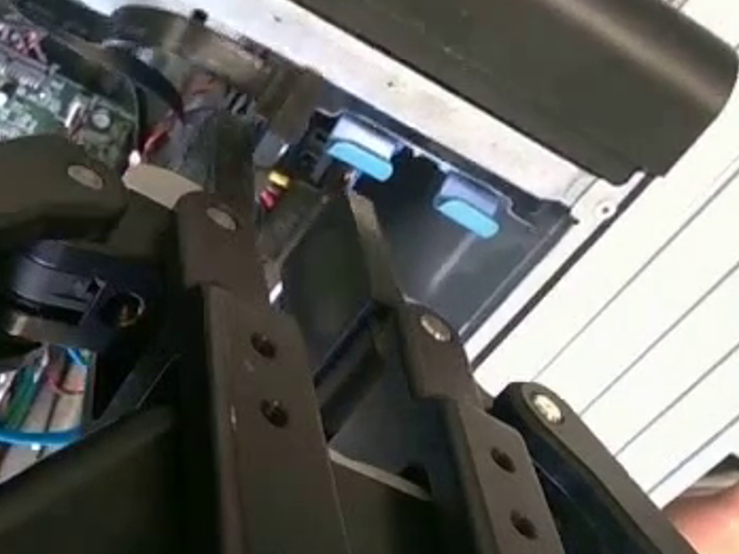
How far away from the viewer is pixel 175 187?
0.127 meters

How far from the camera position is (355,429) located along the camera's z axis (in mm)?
121

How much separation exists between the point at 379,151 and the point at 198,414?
130 millimetres

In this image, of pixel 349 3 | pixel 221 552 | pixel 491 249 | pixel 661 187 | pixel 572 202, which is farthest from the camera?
pixel 661 187

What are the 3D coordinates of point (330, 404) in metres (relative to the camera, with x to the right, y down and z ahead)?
(-0.006, 0.019, 0.128)

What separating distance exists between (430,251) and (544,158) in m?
0.076

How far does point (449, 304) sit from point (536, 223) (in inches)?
1.60

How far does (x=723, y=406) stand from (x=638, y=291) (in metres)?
0.101

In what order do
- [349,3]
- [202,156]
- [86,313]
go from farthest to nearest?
[349,3] > [202,156] > [86,313]

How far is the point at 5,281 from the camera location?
3.90 inches

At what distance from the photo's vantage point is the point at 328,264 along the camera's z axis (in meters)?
0.145

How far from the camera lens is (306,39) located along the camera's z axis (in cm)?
17.3

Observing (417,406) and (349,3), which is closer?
(417,406)

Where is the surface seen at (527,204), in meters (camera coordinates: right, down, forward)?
(0.039, -0.018, 0.215)

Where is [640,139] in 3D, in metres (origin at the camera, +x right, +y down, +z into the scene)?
(0.059, -0.031, 0.195)

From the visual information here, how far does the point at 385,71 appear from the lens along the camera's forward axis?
0.179 metres

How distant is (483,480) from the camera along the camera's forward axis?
0.094 metres

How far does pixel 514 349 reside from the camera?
444mm

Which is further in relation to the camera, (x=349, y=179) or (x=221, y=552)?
(x=349, y=179)

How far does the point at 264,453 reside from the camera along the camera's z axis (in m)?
0.079

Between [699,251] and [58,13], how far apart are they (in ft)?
1.075

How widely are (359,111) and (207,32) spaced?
5.7 centimetres

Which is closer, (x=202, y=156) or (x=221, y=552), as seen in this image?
(x=221, y=552)
